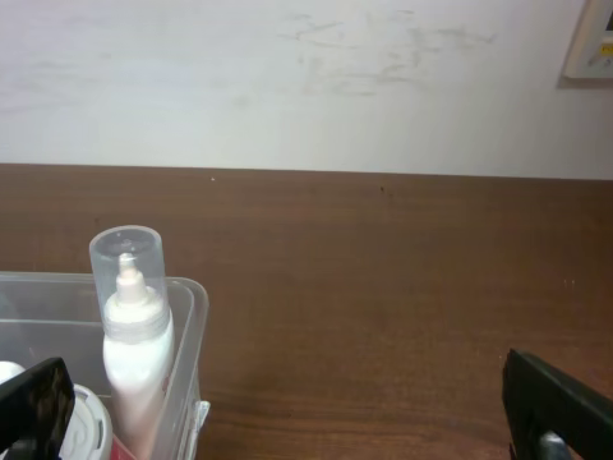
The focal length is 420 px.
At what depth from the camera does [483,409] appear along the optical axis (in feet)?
0.938

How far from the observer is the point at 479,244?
0.472 m

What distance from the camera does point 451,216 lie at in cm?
52.6

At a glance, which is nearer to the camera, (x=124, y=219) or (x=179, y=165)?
(x=124, y=219)

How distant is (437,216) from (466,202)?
63mm

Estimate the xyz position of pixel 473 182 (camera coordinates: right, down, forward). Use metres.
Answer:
(0.238, -0.069, 0.618)

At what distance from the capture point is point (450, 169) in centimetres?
63.3

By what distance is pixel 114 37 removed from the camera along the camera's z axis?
20.83 inches

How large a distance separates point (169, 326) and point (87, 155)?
0.520 m

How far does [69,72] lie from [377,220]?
46.6 centimetres

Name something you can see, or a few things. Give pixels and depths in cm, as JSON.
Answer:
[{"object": "upright white bottle", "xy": [132, 339], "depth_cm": 17.7}]

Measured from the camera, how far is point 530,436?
0.274 feet

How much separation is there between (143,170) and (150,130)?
0.197ft

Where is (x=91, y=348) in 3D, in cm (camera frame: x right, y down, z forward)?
(-13.5, 7.4, 24.8)

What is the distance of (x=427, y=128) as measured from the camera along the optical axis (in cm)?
60.2

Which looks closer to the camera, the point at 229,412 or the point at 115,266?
the point at 115,266

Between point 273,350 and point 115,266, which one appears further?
point 273,350

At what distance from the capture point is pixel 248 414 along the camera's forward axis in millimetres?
270
